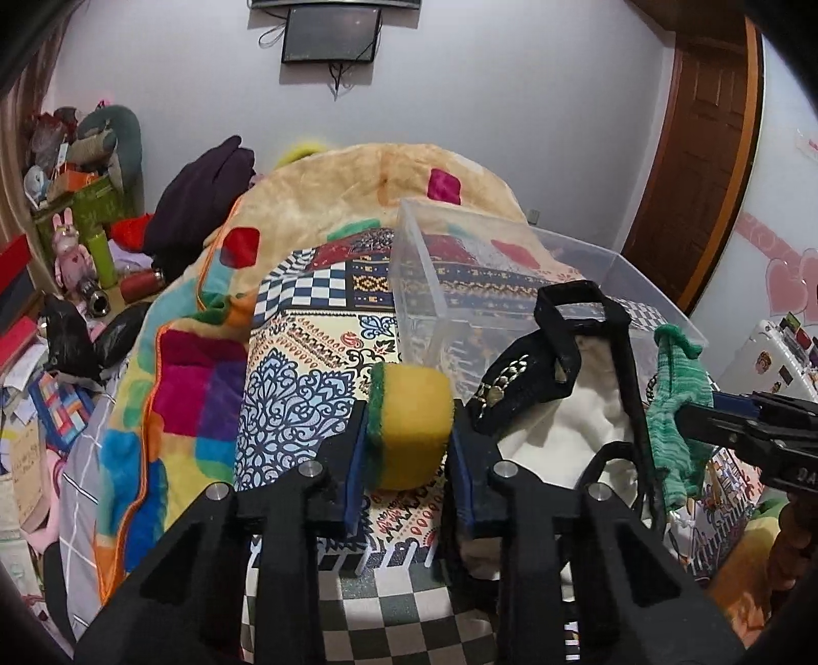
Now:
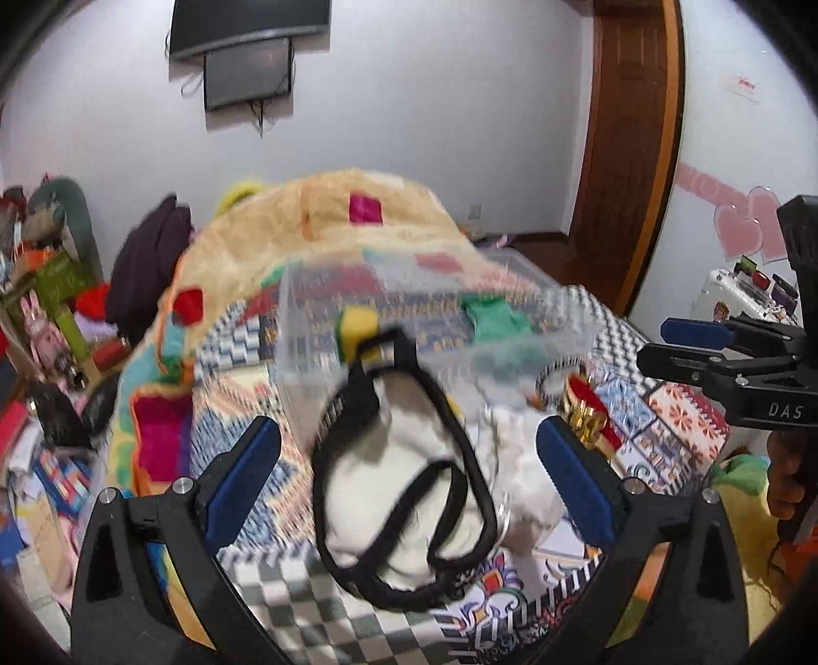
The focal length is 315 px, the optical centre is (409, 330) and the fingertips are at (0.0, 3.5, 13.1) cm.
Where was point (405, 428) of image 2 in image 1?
[574, 406]
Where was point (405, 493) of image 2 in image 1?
[586, 481]
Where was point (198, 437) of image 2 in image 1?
[257, 385]
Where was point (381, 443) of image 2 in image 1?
[548, 420]
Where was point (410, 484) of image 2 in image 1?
[588, 471]
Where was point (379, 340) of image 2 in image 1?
[572, 297]
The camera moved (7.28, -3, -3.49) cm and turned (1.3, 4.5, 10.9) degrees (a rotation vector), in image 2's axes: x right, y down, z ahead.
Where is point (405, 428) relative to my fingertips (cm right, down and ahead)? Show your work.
In image 1: (574, 406)
Lens distortion: too large to triangulate
Depth by eye ≈ 16.4 cm
Right of the camera ≈ -0.2 cm
Down from the camera ≈ 5.3 cm
Offset = (right, down, depth) - fingertips = (-0.2, 5.3, 16.4) - (0.0, 3.5, 13.1) = (-0.2, 1.8, 3.3) cm
If I closed now, would that point be between the fingertips? no
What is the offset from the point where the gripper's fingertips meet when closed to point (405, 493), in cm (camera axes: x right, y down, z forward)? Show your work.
In image 1: (586, 481)
Lens distortion: too large to triangulate
Depth by eye ≈ 13.7 cm
Right of the camera ≈ -0.2 cm
Down from the camera ≈ 7.8 cm
Offset = (right, down, depth) - fingertips = (-0.2, 7.8, 13.7) - (0.0, 3.5, 13.1) = (-0.2, 4.3, 0.6) cm
If I closed now, would that point be between the fingertips? no
